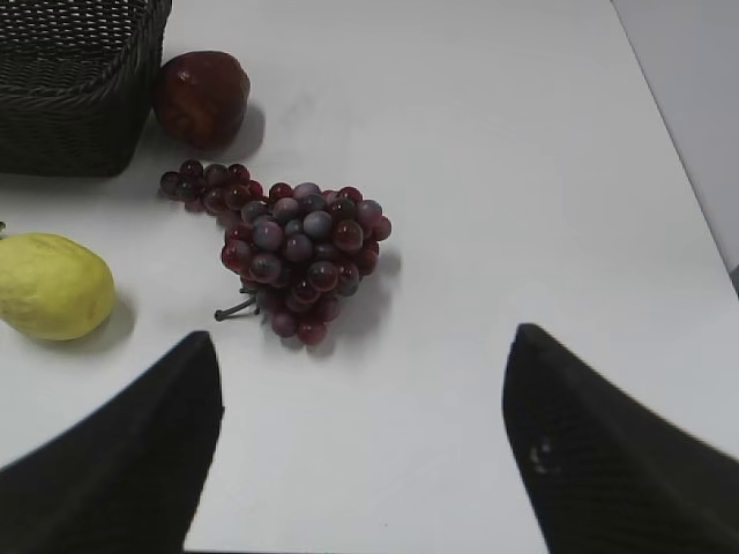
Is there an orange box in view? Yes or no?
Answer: no
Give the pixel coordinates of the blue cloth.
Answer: No blue cloth in view, so I can't say.
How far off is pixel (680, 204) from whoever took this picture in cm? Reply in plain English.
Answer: The depth of pixel (680, 204) is 45 centimetres.
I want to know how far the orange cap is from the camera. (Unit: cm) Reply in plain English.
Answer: No orange cap in view, so I can't say.
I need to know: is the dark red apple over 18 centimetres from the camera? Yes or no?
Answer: yes
